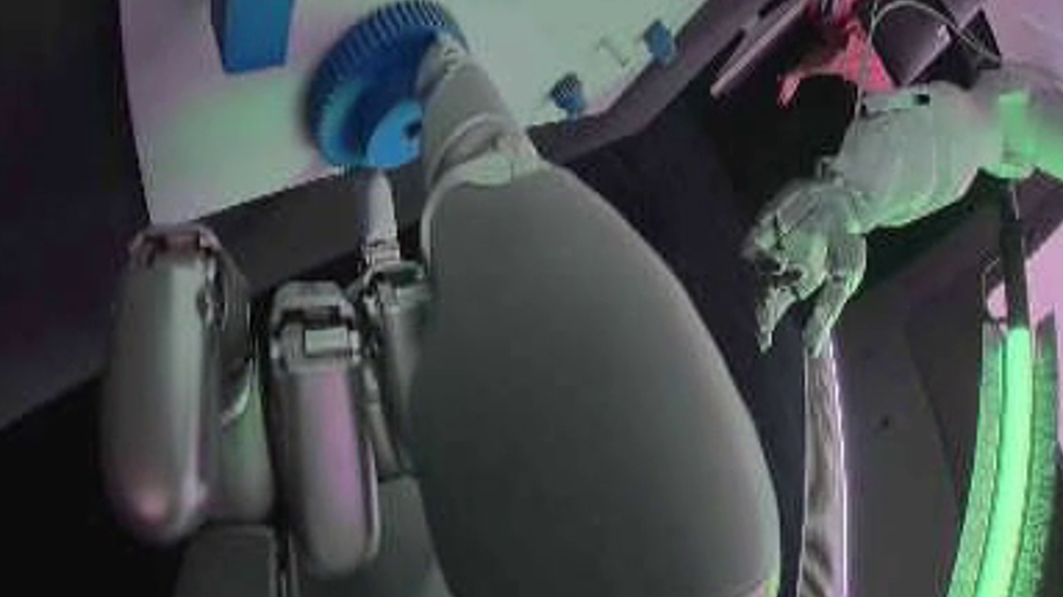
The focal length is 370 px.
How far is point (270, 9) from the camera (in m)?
0.053
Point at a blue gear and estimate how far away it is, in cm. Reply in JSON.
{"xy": [364, 109], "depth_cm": 11.2}
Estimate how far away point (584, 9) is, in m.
0.176
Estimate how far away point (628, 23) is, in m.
0.224
